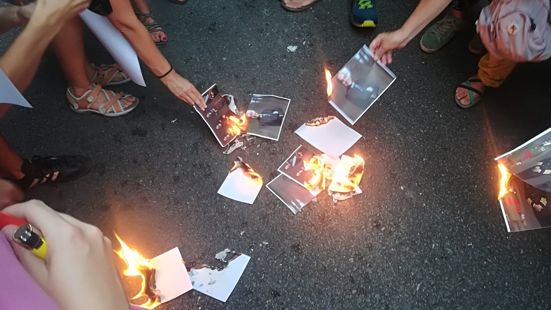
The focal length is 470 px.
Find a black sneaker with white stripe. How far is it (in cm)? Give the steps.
Position in the image: (53, 170)
Opposite edges: (14, 181), (91, 163)
Size in pixels = √((91 - 14)² + (181 - 163)²) = 79 px
Actual size ≈ 22.5 cm
Depth = focal length × actual size / size in pixels = 470 × 22.5 / 79 = 133.9 cm
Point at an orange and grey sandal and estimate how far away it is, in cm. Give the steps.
Position in the image: (105, 107)
Opposite edges: (67, 98), (137, 106)
Size in pixels = √((137 - 67)² + (106 - 98)²) = 70 px
Actual size ≈ 22.1 cm
Depth = focal length × actual size / size in pixels = 470 × 22.1 / 70 = 148.4 cm
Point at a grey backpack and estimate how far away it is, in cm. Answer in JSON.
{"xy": [517, 17], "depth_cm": 115.3}
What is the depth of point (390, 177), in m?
1.343
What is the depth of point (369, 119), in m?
1.448
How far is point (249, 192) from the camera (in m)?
1.308
